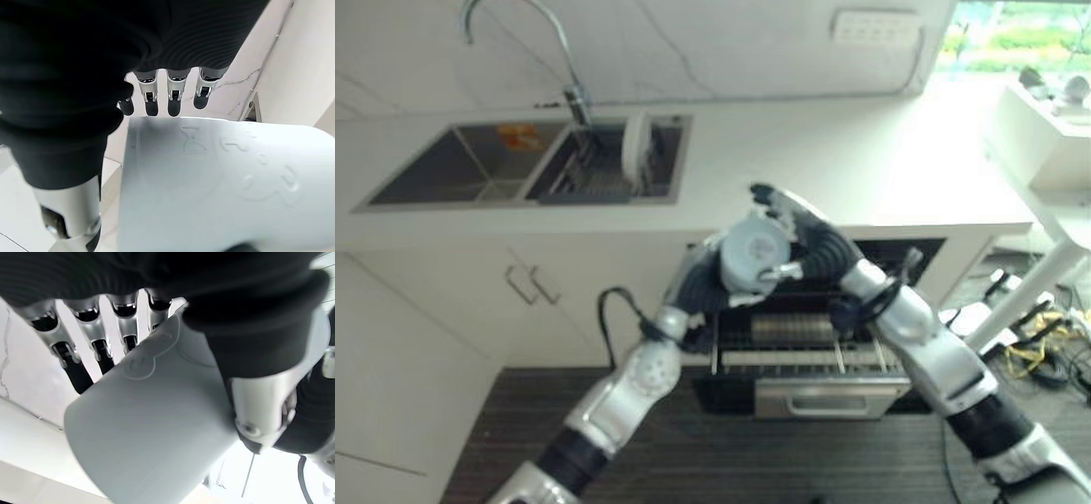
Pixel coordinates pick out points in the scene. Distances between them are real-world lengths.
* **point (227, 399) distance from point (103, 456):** 7.7 centimetres
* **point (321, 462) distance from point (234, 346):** 23.8 centimetres
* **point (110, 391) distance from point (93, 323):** 7.1 centimetres
